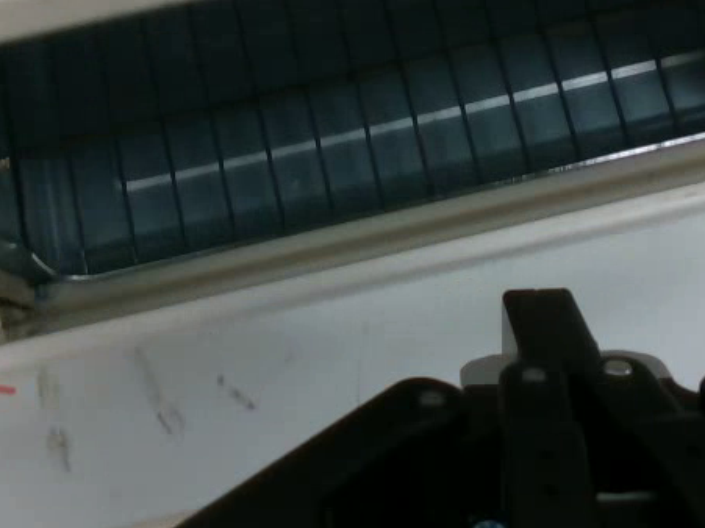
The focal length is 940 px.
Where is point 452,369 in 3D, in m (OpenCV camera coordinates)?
(0.052, 0.055, 0.492)

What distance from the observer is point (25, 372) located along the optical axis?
20.41 inches

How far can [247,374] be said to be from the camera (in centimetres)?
50.4

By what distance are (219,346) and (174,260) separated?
63 millimetres

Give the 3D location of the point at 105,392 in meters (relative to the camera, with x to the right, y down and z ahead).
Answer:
(-0.130, 0.068, 0.511)

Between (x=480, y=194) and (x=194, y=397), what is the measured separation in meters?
0.185

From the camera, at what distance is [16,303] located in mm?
454

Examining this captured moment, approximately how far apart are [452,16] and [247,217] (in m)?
0.152

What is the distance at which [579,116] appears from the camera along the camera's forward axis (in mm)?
487

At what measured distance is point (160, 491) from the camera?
49.4 centimetres

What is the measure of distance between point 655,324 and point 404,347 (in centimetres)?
13.0

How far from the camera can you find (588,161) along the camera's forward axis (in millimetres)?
454

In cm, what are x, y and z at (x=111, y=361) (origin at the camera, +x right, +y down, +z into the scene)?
(-12.8, 5.2, 51.4)

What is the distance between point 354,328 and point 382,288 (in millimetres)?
26

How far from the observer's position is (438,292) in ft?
1.653

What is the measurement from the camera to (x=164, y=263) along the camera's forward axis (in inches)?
18.51

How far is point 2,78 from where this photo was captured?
0.475 m

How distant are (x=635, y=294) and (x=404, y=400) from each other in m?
0.377
